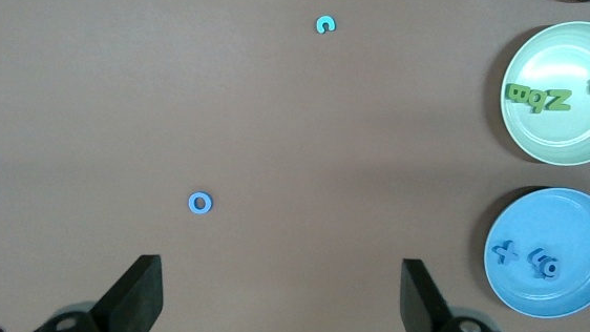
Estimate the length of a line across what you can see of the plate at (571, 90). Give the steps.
Physical span ~ 19.7 cm
Edges: (570, 22), (570, 164)
Span in pixels = 164 - 22 = 142 px
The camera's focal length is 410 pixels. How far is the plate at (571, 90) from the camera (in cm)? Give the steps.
Distance = focal length * physical span / span in pixels = 410 * 19.7 / 142 = 56.9 cm
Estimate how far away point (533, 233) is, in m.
0.598
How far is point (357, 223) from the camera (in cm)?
60.1
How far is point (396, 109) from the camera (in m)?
0.582
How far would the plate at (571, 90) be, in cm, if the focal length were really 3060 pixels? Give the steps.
Distance = focal length * physical span / span in pixels = 3060 * 19.7 / 142 = 424.5 cm
